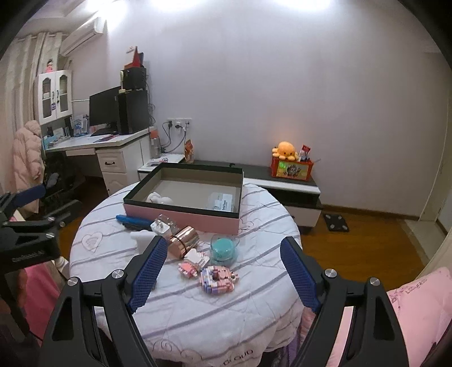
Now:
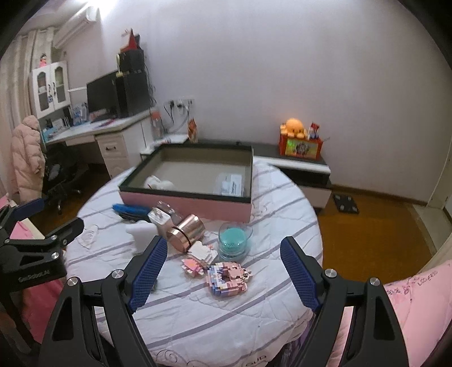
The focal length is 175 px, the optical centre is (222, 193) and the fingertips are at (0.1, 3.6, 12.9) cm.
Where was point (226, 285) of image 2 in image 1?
[216, 283]
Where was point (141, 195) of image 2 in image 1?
[144, 208]
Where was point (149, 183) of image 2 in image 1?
[151, 198]
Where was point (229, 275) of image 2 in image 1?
[219, 276]
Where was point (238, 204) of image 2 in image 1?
[228, 219]
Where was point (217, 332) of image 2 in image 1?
[208, 324]
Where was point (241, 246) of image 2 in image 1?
[229, 253]
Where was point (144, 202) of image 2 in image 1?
[147, 214]
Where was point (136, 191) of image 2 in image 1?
[139, 204]
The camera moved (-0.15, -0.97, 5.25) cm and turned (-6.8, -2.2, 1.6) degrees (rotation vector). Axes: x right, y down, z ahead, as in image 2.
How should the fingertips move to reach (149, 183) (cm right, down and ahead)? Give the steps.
Match in image 1: (151, 198)
Lens distortion: small
Without the rotation = (151, 198) rotated by (6.8, 2.2, -1.6) degrees = (158, 179)
Parallax in x = 158 - 149 = 9 px, too small to triangulate
Estimated depth ~ 33.7 cm
Right of the camera ~ -14.9 cm
Down from the camera ~ -2.1 cm
Offset = (right, down, depth) - fingertips = (-14.9, -2.1, 33.7) - (0.1, 3.6, 12.9) = (-15.0, -5.7, 20.8) cm
Between the fingers? no
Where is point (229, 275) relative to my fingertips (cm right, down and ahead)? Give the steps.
Match in image 1: (219, 276)
Lens distortion: small
Without the rotation = (219, 276) rotated by (6.8, 2.2, -1.6) degrees = (228, 252)
Parallax in y = 252 - 275 = -23 px
Pixels from centre = 252 - 193 = 59 px
Depth = (focal length * move down - pixels from centre * move ahead) / parallax = (175 * (-0.97) - 59 * 5.25) / (-23) = (-169.75 - 309.75) / (-23) = -479.5 / (-23) = 20.8 cm
Right of the camera ~ 0.9 cm
Down from the camera ~ 10.6 cm
Offset = (right, down, depth) - fingertips = (0.9, 10.6, 20.8) - (0.1, 3.6, 12.9) = (0.8, 7.0, 7.9) cm
Between the fingers? no
